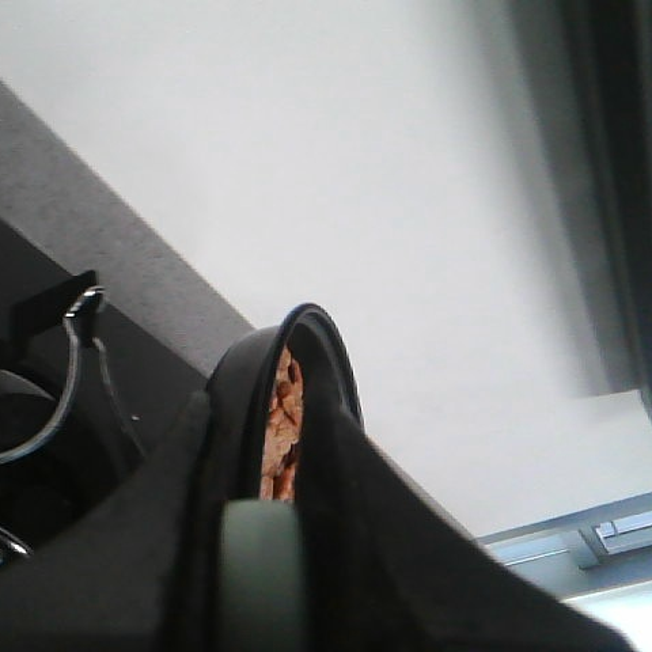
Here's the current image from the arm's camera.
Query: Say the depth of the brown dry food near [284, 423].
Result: 6.9 in
